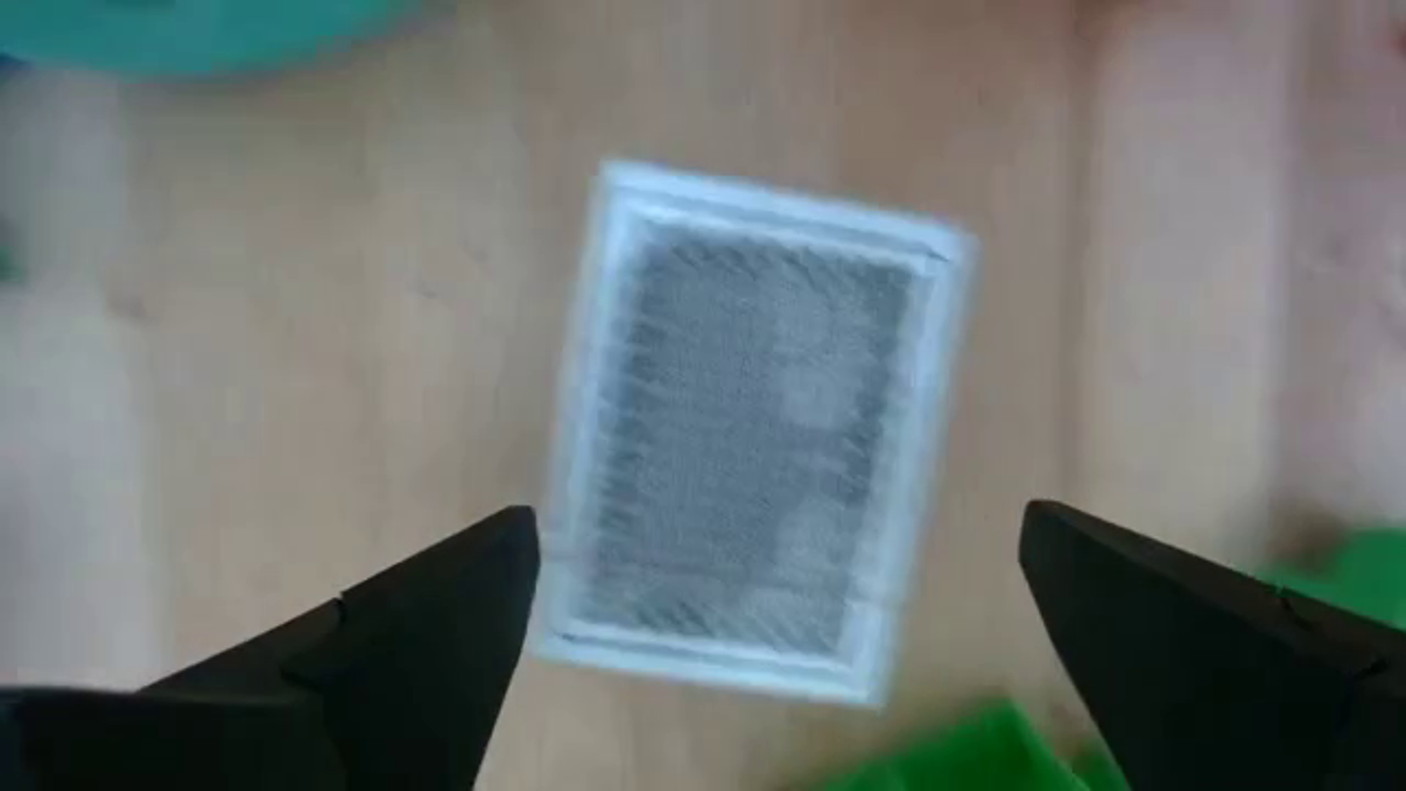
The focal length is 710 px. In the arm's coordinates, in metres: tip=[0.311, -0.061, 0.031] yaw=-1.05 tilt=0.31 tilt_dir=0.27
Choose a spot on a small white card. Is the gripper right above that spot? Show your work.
Small white card: pixel (754, 431)
Where the gripper would land: (742, 483)
Gap right in the picture ≈ 0.002 m
Gap up in the picture ≈ 0.010 m
Picture right, in the arm's axes = (cos(yaw), sin(yaw)) = (cos(-1.05), sin(-1.05)) = (0.498, -0.867)
Picture up, in the arm's axes = (-sin(yaw), cos(yaw)) = (0.867, 0.498)
Move = gap right × picture right + gap up × picture up = 0.002 × (0.498, -0.867) + 0.010 × (0.867, 0.498) = (0.010, 0.003) m
Target = tip + move = (0.311, -0.061) + (0.010, 0.003) = (0.321, -0.058) m
Length of the move = √(0.010² + 0.003²) = 0.010 m
Lined up (within 0.02 m)? 0.010 < 0.02, so yes
